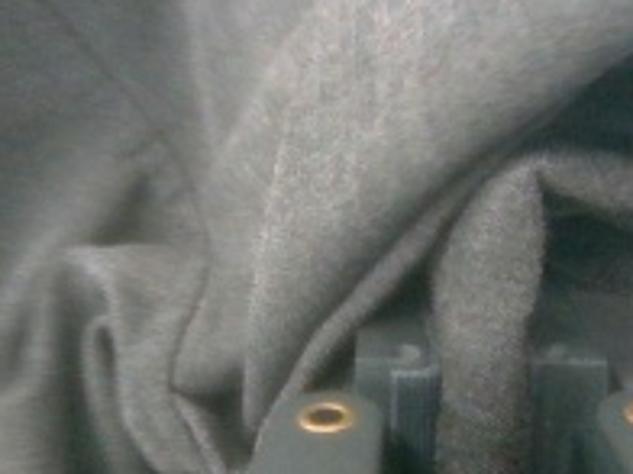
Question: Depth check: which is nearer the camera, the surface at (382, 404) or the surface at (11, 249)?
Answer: surface at (382, 404)

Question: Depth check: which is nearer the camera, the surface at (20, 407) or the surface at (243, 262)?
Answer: surface at (243, 262)

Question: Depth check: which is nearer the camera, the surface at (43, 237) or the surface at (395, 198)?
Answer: surface at (395, 198)

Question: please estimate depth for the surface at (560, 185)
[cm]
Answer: 7.9

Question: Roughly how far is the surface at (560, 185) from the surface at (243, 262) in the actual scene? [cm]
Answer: 6.6

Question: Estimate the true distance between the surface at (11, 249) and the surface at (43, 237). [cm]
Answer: 0.8

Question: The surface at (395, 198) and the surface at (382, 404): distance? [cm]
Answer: 2.4

